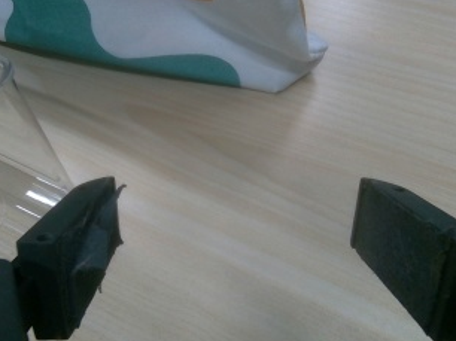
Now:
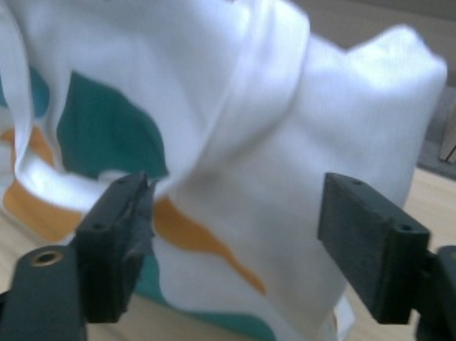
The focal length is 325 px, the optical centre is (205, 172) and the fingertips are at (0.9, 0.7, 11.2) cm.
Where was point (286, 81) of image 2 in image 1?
out of view
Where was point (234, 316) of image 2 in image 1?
[187, 57]
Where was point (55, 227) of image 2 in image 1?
out of view
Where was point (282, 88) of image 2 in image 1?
out of view
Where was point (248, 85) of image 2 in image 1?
out of view
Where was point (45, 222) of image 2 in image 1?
out of view
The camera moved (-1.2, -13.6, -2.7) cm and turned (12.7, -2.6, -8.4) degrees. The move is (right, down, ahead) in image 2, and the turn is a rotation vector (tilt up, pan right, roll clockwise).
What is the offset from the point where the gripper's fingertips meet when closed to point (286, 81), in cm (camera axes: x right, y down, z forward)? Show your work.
In image 1: out of view, so can't triangulate
Depth: about 11.9 cm
Right of the camera = (x - centre x) * depth / focal length = (286 - 205) * 11.9 / 325 = 3.0 cm
Down from the camera = (y - centre y) * depth / focal length = (81 - 172) * 11.9 / 325 = -3.3 cm
Offset = (right, down, depth) - fingertips = (3.0, -3.3, 11.9) - (0.9, 0.7, 11.2) = (2.1, -4.0, 0.7) cm
Between the fingers? no
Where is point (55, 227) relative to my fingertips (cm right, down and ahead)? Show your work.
In image 1: out of view, so can't triangulate
Depth: about 27.8 cm
Right of the camera = (x - centre x) * depth / focal length = (55 - 205) * 27.8 / 325 = -12.8 cm
Down from the camera = (y - centre y) * depth / focal length = (227 - 172) * 27.8 / 325 = 4.7 cm
Offset = (right, down, depth) - fingertips = (-12.8, 4.7, 27.8) - (0.9, 0.7, 11.2) = (-13.7, 4.0, 16.6) cm
Between the fingers? no
